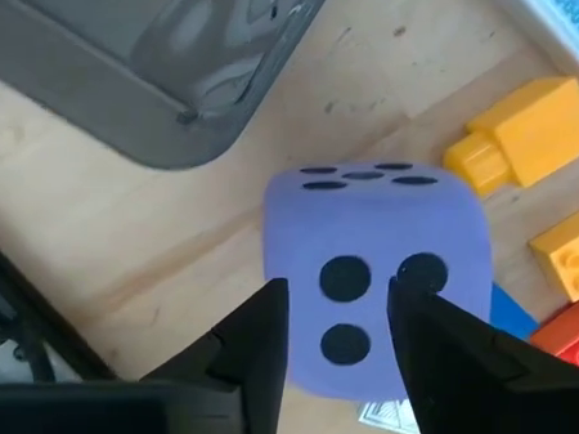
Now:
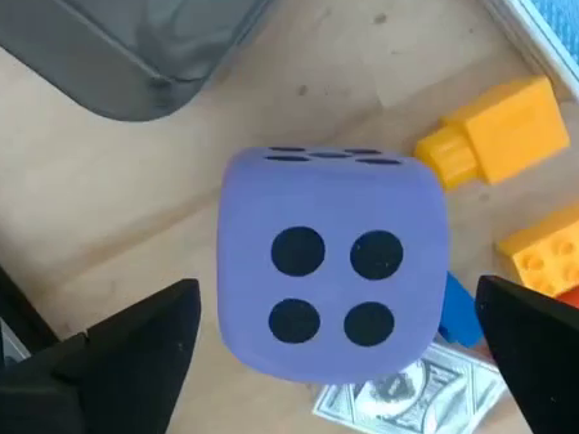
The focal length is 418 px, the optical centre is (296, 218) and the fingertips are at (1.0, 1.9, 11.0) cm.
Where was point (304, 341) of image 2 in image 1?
[355, 363]
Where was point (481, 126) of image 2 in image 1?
[512, 131]
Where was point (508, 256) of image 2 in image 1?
[546, 255]
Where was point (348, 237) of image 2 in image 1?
[394, 262]
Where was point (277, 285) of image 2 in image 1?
[327, 312]
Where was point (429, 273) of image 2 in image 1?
[474, 288]
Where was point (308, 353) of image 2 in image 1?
[359, 373]
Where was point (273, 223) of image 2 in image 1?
[320, 253]
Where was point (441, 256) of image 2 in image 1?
[485, 270]
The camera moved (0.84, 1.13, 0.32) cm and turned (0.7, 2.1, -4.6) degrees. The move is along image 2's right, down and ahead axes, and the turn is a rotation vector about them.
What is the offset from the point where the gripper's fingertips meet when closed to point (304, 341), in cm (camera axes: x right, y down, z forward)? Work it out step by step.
In image 1: (355, 363)
Lens distortion: small
With the camera's turn undone = (355, 363) rotated by (-0.7, -2.1, 4.6) degrees = (328, 372)
Shift in y = 372 - 341 = 31 px
Pixels from centre = 372 - 218 = 154 px
Depth = (focal length × move down - pixels from centre × move ahead) / shift = (418 × 1.13 - 154 × 0.32) / 31 = (472.34 - 49.28) / 31 = 423.06 / 31 = 13.6 cm
Right of the camera = (x - centre x) × depth / focal length = (304 - 296) × 13.6 / 418 = 0.3 cm
Down from the camera = (y - centre y) × depth / focal length = (341 - 218) × 13.6 / 418 = 4.0 cm
From the fingertips = (right, down, depth) - fingertips = (0.3, 4.0, 13.6) - (1.0, 1.9, 11.0) = (-0.7, 2.1, 2.6) cm
Between the fingers? no
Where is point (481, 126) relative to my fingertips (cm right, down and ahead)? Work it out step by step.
In image 1: (512, 131)
Lens distortion: small
With the camera's turn undone = (512, 131) rotated by (-0.7, -2.1, 4.6) degrees = (498, 154)
Shift in y = 154 - 126 = 28 px
Pixels from centre = 154 - 218 = -64 px
Depth = (focal length × move down - pixels from centre × move ahead) / shift = (418 × 1.13 - (-64) × 0.32) / 28 = (472.34 - (-20.48)) / 28 = 492.82 / 28 = 17.6 cm
Right of the camera = (x - centre x) × depth / focal length = (481 - 296) × 17.6 / 418 = 7.8 cm
Down from the camera = (y - centre y) × depth / focal length = (126 - 218) × 17.6 / 418 = -3.9 cm
From the fingertips = (right, down, depth) - fingertips = (7.8, -3.9, 17.6) - (1.0, 1.9, 11.0) = (6.8, -5.8, 6.6) cm
Between the fingers? no
